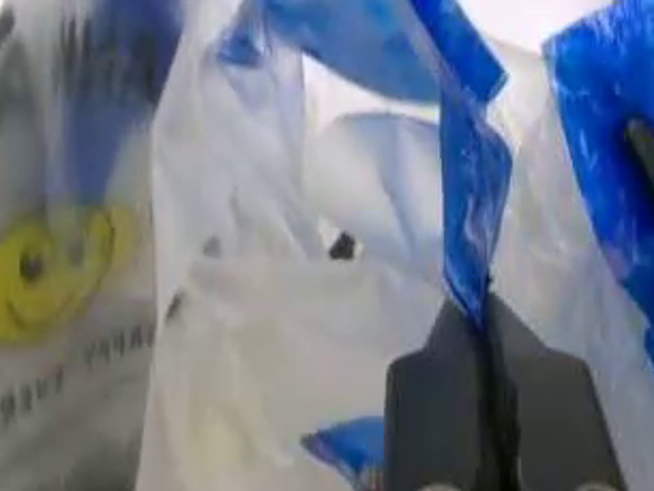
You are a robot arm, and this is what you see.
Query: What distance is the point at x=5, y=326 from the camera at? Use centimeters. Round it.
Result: Looks like 36 cm.
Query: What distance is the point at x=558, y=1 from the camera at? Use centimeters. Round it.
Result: Looks like 62 cm.
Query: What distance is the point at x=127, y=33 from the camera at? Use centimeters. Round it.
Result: Looks like 39 cm.
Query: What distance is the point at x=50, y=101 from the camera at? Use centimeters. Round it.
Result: Looks like 35 cm.
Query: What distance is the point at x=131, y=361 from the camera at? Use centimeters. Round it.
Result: Looks like 47 cm.
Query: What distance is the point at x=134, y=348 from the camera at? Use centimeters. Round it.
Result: Looks like 46 cm.
